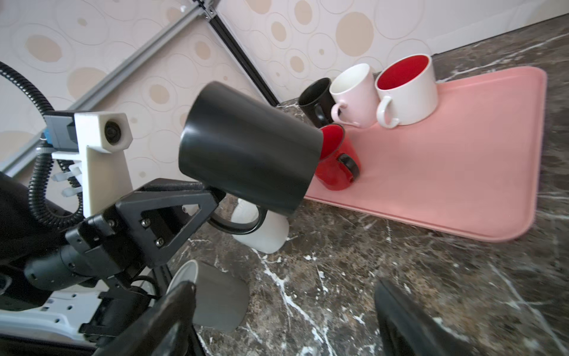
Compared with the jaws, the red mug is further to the right in the image.
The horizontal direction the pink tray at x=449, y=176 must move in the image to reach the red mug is left.
